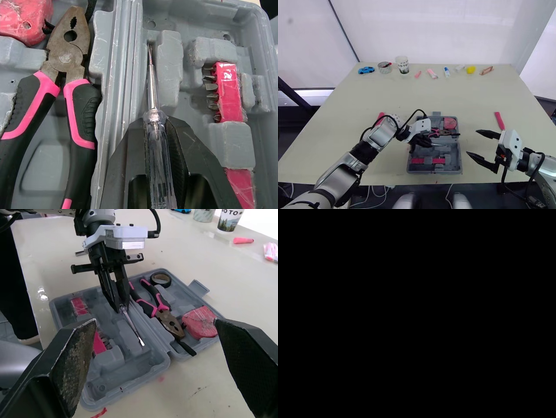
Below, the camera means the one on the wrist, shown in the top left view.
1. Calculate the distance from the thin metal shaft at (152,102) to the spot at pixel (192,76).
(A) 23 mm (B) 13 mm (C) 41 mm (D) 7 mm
(C)
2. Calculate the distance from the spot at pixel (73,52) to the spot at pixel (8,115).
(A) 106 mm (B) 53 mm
(B)
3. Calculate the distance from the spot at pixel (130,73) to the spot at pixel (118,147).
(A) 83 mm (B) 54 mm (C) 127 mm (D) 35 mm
(B)
